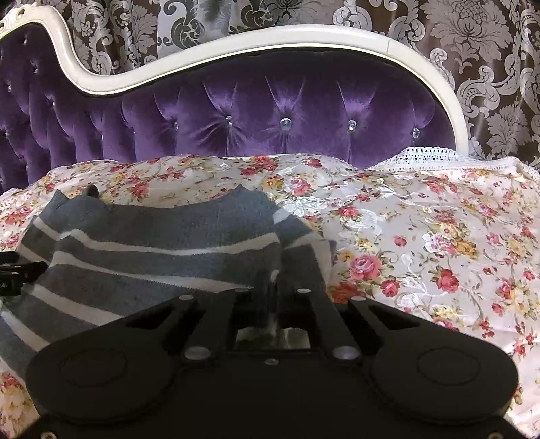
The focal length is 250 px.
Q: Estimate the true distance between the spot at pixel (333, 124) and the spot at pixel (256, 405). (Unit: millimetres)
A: 330 mm
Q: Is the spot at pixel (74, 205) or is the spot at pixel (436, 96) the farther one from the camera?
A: the spot at pixel (436, 96)
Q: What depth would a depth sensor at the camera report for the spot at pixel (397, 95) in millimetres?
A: 279 mm
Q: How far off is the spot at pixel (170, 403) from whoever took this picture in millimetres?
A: 39 mm
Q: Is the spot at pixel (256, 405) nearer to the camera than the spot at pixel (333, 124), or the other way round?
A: the spot at pixel (256, 405)
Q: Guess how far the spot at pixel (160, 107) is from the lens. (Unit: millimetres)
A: 341 mm
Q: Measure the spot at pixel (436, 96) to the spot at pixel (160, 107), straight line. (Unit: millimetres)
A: 427 mm
